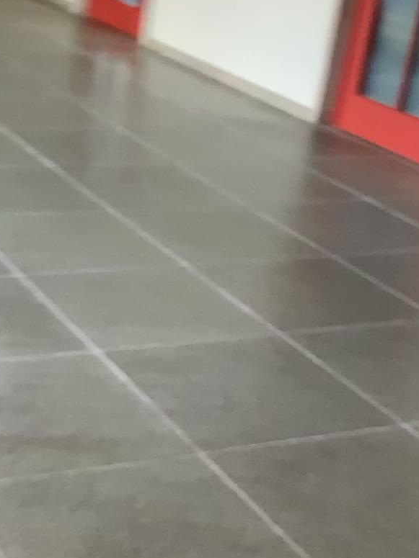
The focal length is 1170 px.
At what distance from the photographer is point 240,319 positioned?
4.09 metres

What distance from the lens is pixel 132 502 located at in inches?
111

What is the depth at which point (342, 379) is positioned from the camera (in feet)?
12.2

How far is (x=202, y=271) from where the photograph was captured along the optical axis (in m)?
4.50

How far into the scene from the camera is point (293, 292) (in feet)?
14.5

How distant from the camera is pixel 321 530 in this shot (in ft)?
9.32

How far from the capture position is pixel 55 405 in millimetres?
3256

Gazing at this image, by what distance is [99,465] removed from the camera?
2.97 meters
